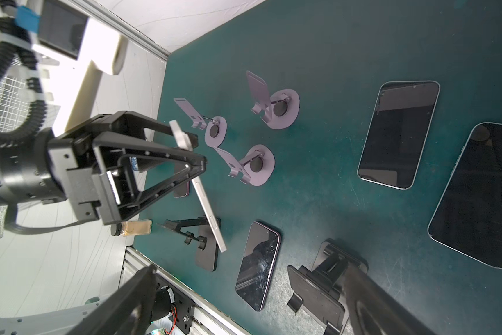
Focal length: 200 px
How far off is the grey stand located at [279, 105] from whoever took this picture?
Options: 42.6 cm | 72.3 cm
42.6 cm
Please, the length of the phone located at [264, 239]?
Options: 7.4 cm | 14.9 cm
14.9 cm
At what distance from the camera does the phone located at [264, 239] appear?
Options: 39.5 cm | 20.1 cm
39.5 cm
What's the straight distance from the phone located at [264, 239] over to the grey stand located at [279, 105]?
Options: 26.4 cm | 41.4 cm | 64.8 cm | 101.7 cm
26.4 cm
